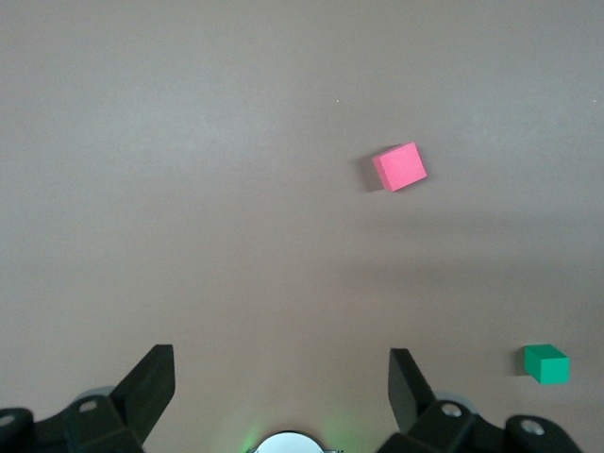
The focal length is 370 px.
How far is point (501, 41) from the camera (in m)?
0.60
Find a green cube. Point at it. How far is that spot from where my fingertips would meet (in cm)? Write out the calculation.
Where the fingertips would meet: at (282, 368), depth ≈ 16.4 cm
Green cube: at (545, 363), depth ≈ 64.6 cm
Forward = object depth − fingertip depth = 64.6 − 16.4 = 48.2 cm
Right of the fingertips ≈ 44.0 cm
Down from the fingertips ≈ 17.6 cm
Straight-line distance = √(forward² + right² + down²) = √(48.2² + 44.0² + 17.6²) = 67.6 cm
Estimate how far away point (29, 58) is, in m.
0.60
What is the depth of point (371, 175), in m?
0.64
